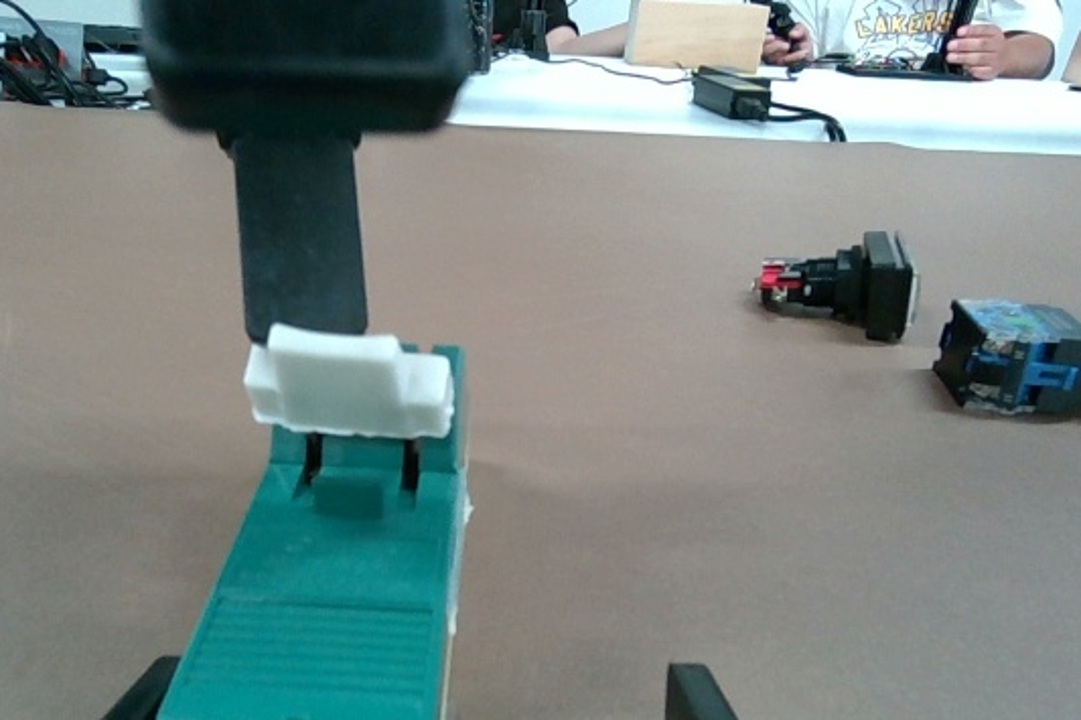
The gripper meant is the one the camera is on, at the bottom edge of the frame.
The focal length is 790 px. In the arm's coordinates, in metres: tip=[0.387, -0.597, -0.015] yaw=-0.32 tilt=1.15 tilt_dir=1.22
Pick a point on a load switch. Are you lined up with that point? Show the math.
Load switch: pixel (337, 603)
Going straight down, the gripper lands at: (435, 707)
Offset right in the picture: about -0.018 m
Offset up in the picture: about -0.006 m (as if seen from straight overhead; perspective puts the point's pixel above the landing spot)
Picture right, in the arm's axes = (cos(yaw), sin(yaw)) = (cos(-0.32), sin(-0.32)) = (0.949, -0.315)
Picture up, in the arm's axes = (-sin(yaw), cos(yaw)) = (0.315, 0.949)
Move = offset right * picture right + offset up * picture up = -0.018 * (0.949, -0.315) + (-0.006) * (0.315, 0.949) = (-0.019, 0.000) m
New position = tip + move = (0.387, -0.597) + (-0.019, 0.000) = (0.368, -0.597) m
Distance to move = sqrt((-0.019)^2 + 0.000^2) = 0.019 m
Lined up (within 0.02 m)? 0.019 < 0.02, so yes
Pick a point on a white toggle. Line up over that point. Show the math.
White toggle: pixel (345, 380)
Going straight down, the gripper lands at: (435, 707)
Offset right in the picture: about -0.018 m
Offset up in the picture: about 0.015 m
Picture right, in the arm's axes = (cos(yaw), sin(yaw)) = (cos(-0.32), sin(-0.32)) = (0.949, -0.315)
Picture up, in the arm's axes = (-sin(yaw), cos(yaw)) = (0.315, 0.949)
Move = offset right * picture right + offset up * picture up = -0.018 * (0.949, -0.315) + 0.015 * (0.315, 0.949) = (-0.012, 0.020) m
New position = tip + move = (0.387, -0.597) + (-0.012, 0.020) = (0.375, -0.577) m
Distance to move = sqrt((-0.012)^2 + 0.020^2) = 0.023 m
Lined up before the move (within 0.02 m)? 0.023 >= 0.02, so no
